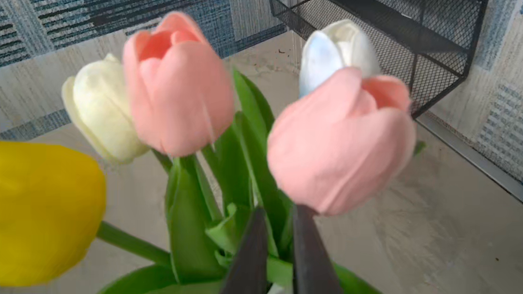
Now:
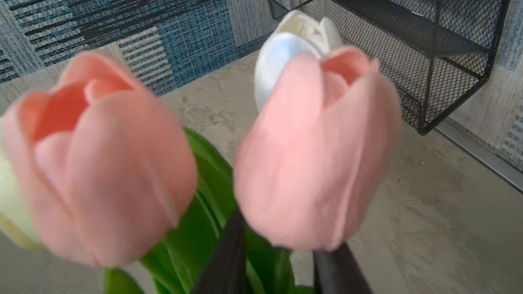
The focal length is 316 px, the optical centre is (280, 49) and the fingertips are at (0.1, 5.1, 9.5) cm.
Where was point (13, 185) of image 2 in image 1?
[105, 108]
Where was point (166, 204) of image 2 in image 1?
[209, 123]
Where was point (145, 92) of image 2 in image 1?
[205, 46]
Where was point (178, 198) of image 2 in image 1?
[216, 124]
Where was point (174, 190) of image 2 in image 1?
[214, 117]
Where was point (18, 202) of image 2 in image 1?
[106, 118]
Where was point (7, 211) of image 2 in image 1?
[95, 127]
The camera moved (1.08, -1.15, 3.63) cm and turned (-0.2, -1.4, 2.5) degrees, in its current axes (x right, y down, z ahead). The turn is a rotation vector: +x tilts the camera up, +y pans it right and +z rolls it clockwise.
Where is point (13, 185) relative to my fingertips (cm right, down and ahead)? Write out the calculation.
Same point in image 1: (105, 108)
Lens distortion: small
Corrected for the turn = (105, 108) rotated by (0.2, 1.4, -2.5) degrees = (118, 113)
Shift in x = 118 - 13 = 105 px
Pixels from centre = 118 - 280 = -162 px
Depth = (focal length · move right - pixels from centre · move ahead) / shift = (316 · 1.08 - (-162) · 3.63) / 105 = (341.28 - (-588.06)) / 105 = 929.34 / 105 = 8.9 cm
Right of the camera ≈ -7.5 cm
Down from the camera ≈ 3.6 cm
From the fingertips = (right, down, depth) - fingertips = (-7.5, 3.6, 8.9) - (0.1, 5.1, 9.5) = (-7.6, -1.5, -0.6) cm
Between the fingers? no
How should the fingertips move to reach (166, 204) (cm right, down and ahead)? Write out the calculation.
Same point in image 1: (209, 123)
Lens distortion: small
Corrected for the turn = (209, 123) rotated by (0.2, 1.4, -2.5) degrees = (220, 124)
Shift in y = 124 - 204 = -80 px
Pixels from centre = 124 - 49 = 75 px
Depth = (focal length · move down - pixels from centre · move ahead) / shift = (316 · (-1.15) - 75 · 3.63) / (-80) = (-363.4 - 272.25) / (-80) = -635.65 / (-80) = 7.9 cm
Right of the camera ≈ -2.9 cm
Down from the camera ≈ 3.6 cm
From the fingertips = (right, down, depth) - fingertips = (-2.9, 3.6, 7.9) - (0.1, 5.1, 9.5) = (-3.0, -1.5, -1.6) cm
Between the fingers? no
